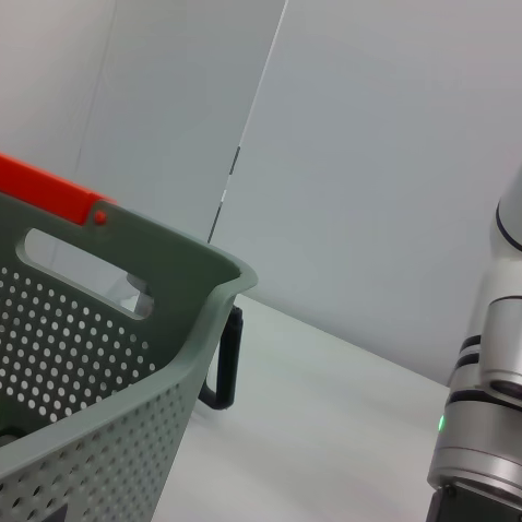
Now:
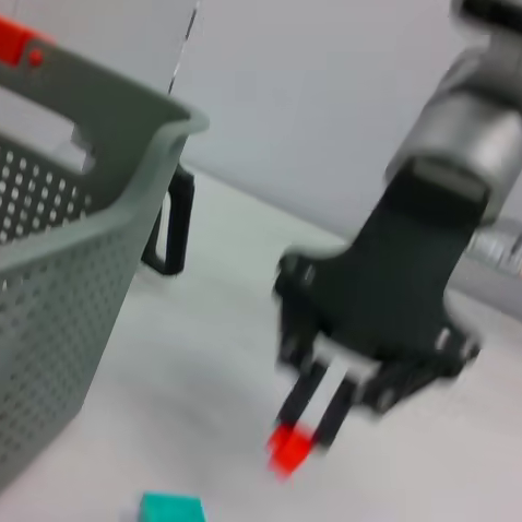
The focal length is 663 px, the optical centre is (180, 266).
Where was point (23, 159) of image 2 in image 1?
[86, 308]
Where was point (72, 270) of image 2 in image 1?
[135, 426]
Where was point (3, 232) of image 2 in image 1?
[66, 374]
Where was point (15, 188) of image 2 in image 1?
[78, 334]
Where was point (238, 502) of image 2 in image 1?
out of view
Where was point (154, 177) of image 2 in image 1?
[209, 334]
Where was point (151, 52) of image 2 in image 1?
[198, 188]
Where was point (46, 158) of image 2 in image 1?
[107, 306]
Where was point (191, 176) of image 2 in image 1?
[239, 311]
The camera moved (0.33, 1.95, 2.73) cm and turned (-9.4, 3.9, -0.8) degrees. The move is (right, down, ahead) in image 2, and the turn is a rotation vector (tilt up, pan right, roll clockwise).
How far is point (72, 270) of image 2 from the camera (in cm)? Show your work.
Match in image 1: (135, 426)
Lens distortion: small
Without the rotation = (135, 426) rotated by (9.4, -3.9, 0.8) degrees = (90, 314)
Disparity in y = 314 - 270 = 44 px
Pixels from centre = 314 - 266 = 48 px
Depth = (focal length · move down - pixels from centre · move ahead) / disparity = (663 · 1.95 - 48 · 2.73) / 44 = (1292.85 - 131.04) / 44 = 1161.81 / 44 = 26.4 cm
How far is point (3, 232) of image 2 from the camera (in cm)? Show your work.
Match in image 1: (66, 374)
Lens distortion: small
Without the rotation = (66, 374) rotated by (9.4, -3.9, 0.8) degrees = (20, 263)
Disparity in y = 263 - 232 = 31 px
Pixels from centre = 263 - 266 = -3 px
Depth = (focal length · move down - pixels from centre · move ahead) / disparity = (663 · 1.95 - (-3) · 2.73) / 31 = (1292.85 - (-8.19)) / 31 = 1301.04 / 31 = 42.0 cm
